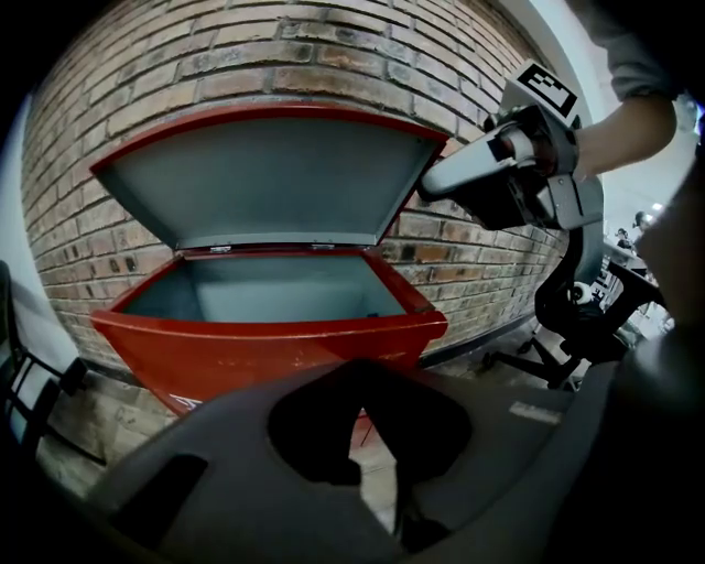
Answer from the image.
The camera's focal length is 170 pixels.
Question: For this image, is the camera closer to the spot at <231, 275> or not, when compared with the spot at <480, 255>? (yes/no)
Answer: yes

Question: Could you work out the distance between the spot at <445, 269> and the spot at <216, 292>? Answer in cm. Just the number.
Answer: 52.1

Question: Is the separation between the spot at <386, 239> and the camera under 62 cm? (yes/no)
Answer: yes

